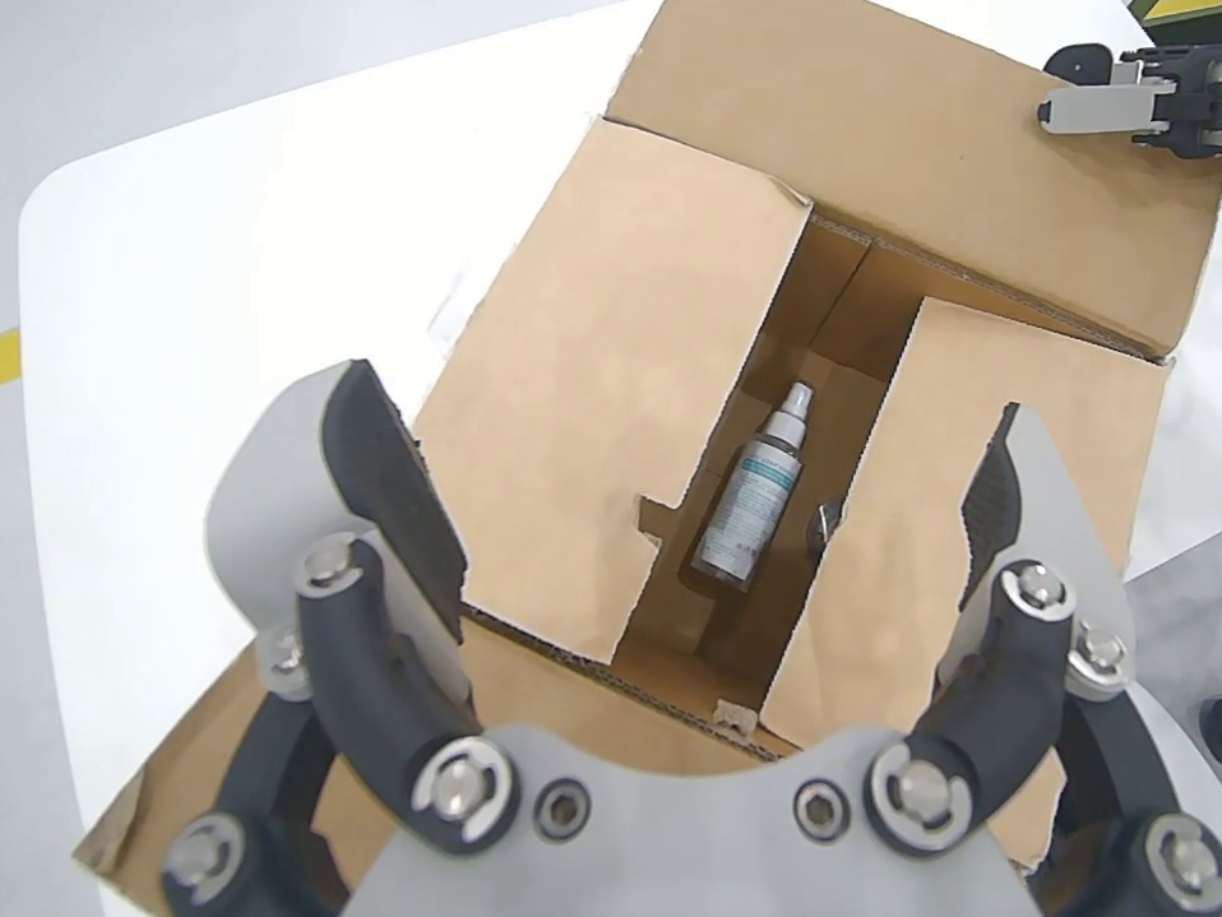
need width of the spray bottle
(Unit: m) Reply in plain English.
For the spray bottle, the width is 0.038 m.
Distance of the spray bottle from the lens? (Unit: m) Reply in plain English.
From the viewpoint of this photo, the spray bottle is 0.372 m away.
How long is the spray bottle from one end to the other? (Unit: m) Reply in plain English.
A ruler laid along the spray bottle would read about 0.135 m.
